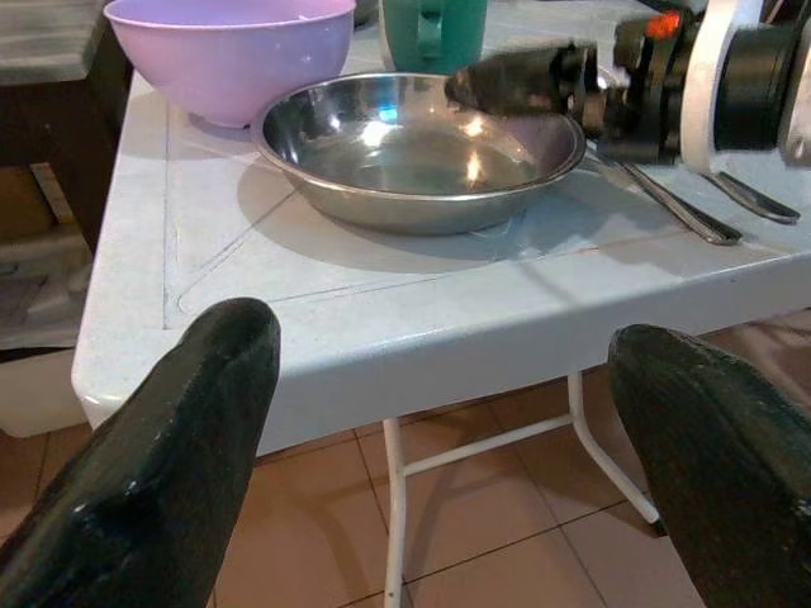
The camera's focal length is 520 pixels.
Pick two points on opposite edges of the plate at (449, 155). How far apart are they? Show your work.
Actual size ≈ 14.4 cm
Opposite edges: (255, 142), (576, 165)
Size in the image = √((576 - 255)² + (165 - 142)²) = 322 px
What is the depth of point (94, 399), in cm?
16.5
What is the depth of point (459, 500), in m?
0.88
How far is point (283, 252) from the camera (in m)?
0.22
